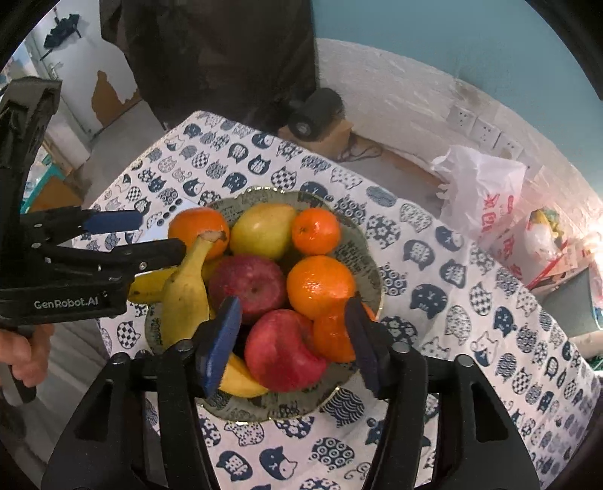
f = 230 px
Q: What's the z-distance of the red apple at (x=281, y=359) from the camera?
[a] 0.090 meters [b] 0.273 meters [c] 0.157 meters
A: c
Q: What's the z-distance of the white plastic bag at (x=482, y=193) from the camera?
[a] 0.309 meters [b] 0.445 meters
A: b
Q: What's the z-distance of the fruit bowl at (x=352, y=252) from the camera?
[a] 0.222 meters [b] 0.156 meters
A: a
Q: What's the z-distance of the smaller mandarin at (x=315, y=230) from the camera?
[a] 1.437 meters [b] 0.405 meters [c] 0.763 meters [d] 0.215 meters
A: d
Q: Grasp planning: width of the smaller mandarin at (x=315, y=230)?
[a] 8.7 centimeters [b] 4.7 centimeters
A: b
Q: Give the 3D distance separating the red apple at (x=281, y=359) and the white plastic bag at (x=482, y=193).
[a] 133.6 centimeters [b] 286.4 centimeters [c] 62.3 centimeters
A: c
